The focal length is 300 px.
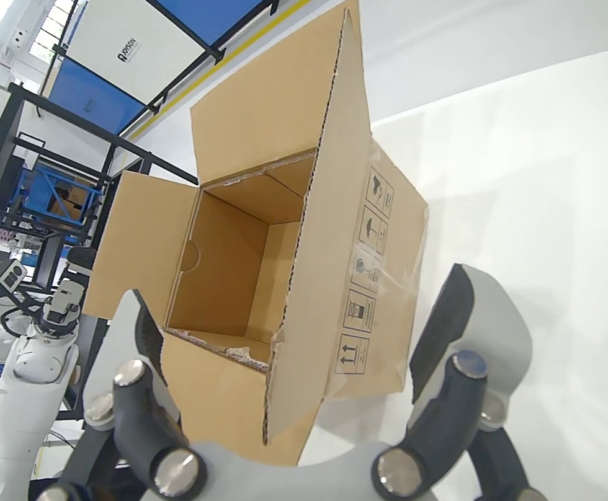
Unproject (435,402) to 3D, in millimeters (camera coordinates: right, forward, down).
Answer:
(31, 71, 37)

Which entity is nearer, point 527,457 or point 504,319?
point 504,319

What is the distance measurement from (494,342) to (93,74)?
157.10 inches

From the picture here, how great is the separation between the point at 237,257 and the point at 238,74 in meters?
0.279

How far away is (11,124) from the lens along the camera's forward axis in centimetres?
68.0

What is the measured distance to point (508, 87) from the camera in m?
0.365

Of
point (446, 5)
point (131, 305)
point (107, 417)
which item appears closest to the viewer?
point (107, 417)

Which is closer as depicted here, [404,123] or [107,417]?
[107,417]

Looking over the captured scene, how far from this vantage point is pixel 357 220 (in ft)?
0.842

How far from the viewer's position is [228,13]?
2.388m

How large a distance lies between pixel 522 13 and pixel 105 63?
11.626 ft

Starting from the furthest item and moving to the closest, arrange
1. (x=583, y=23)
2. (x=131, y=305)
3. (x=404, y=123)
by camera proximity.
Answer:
(x=583, y=23)
(x=404, y=123)
(x=131, y=305)

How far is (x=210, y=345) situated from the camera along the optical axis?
0.346 meters

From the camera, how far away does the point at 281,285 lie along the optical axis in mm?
515

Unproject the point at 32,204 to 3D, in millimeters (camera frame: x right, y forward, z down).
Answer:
(-2397, 2550, -395)

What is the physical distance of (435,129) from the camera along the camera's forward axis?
41.7 cm

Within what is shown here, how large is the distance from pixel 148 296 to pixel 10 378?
1.146 ft

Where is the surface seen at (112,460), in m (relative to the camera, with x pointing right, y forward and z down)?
(-0.049, 0.072, 0.053)

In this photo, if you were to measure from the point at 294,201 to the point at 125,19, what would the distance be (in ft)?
10.439

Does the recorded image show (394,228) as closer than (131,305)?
No

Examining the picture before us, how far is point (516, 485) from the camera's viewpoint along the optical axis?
0.065 metres

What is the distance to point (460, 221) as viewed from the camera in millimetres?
361

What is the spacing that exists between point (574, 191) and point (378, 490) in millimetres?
368
